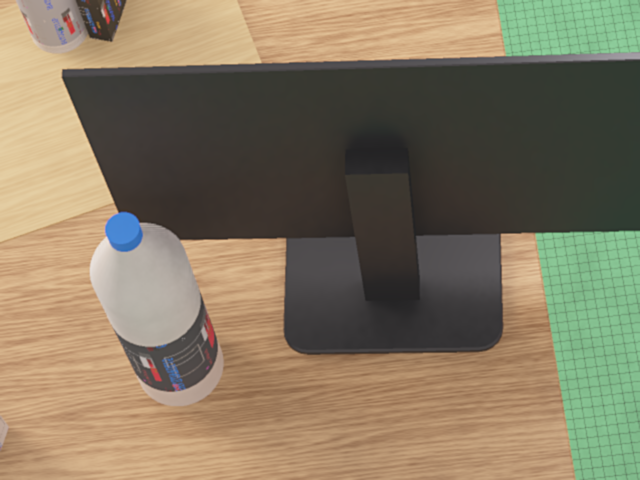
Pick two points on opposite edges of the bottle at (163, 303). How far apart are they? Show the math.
Real size ~ 8.7 cm
Edge pixels: (113, 328), (198, 287)
Apparent size = sqrt((198 - 113)**2 + (328 - 287)**2) = 94 px
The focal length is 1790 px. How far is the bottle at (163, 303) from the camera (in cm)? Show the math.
Depth = focal length * real size / apparent size = 1790 * 8.7 / 94 = 165.7 cm
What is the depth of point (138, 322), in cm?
159.4
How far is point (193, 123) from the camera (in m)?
1.539
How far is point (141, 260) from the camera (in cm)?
154.4
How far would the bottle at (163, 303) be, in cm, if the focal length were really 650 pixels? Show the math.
Depth = focal length * real size / apparent size = 650 * 8.7 / 94 = 60.2 cm
